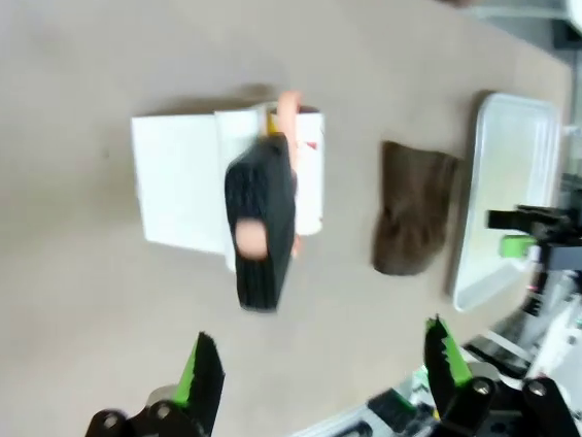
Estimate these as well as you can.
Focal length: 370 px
Prompt: Would you say the point at (306, 167) sits under 10 centimetres away from the camera? Format: JSON
Response: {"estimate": false}

Prompt: Would you say the point at (508, 79) sits under 20 centimetres away from the camera? Format: JSON
Response: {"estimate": false}

Prompt: Would you say the point at (58, 42) sits under 10 centimetres away from the camera? Format: JSON
Response: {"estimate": false}

Prompt: Would you say the point at (344, 328) sits under 100 centimetres away from the camera? Format: JSON
Response: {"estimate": true}

Prompt: Would you say the point at (507, 401) sits under 4 centimetres away from the camera? Format: JSON
Response: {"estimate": false}

Prompt: Would you say the point at (238, 25) sits under 10 centimetres away from the camera? Format: JSON
Response: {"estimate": false}

Prompt: Estimate depth: the point at (374, 326). Measure in centimetres. Format: JSON
Response: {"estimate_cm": 51.0}

Prompt: Measure how far the point at (238, 25) and the point at (306, 167) are from each other. Measure in centimetres. Format: JSON
Response: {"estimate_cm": 13.7}

